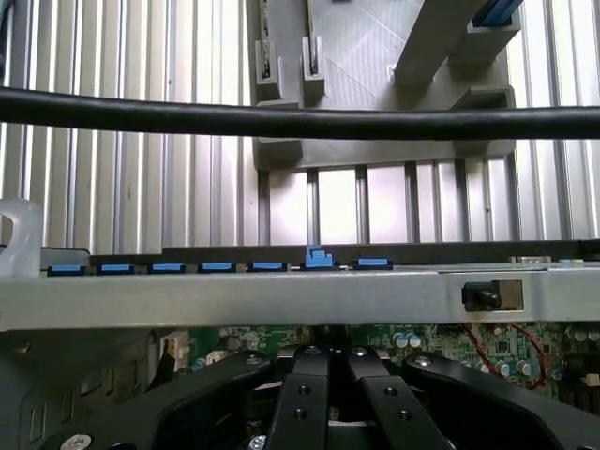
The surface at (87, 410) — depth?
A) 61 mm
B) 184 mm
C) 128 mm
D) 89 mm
B) 184 mm
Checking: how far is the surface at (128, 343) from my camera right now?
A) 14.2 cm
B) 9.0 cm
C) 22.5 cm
C) 22.5 cm
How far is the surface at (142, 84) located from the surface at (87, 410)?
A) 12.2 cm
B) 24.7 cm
B) 24.7 cm
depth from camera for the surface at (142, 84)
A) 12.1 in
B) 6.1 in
A) 12.1 in
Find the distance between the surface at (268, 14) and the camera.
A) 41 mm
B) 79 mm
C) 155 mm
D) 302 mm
D) 302 mm
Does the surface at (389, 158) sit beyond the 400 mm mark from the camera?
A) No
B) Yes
A) No
